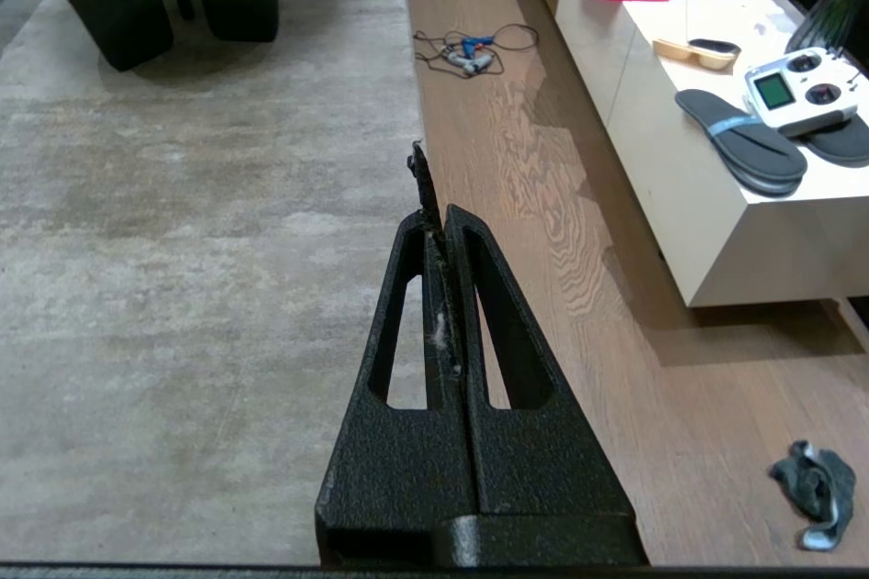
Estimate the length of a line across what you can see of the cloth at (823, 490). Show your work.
Real size ≈ 10.9 cm
Opposite edges: (792, 504), (856, 477)
Size in pixels = √((856 − 792)² + (504 − 477)²) = 69 px
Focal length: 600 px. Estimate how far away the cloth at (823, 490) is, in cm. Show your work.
Depth = focal length × real size / size in pixels = 600 × 10.9 / 69 = 94.8 cm
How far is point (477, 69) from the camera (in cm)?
189.4
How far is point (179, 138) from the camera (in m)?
1.708
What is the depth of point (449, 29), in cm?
205.3
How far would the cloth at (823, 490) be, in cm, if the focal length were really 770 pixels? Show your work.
Depth = focal length × real size / size in pixels = 770 × 10.9 / 69 = 121.6 cm
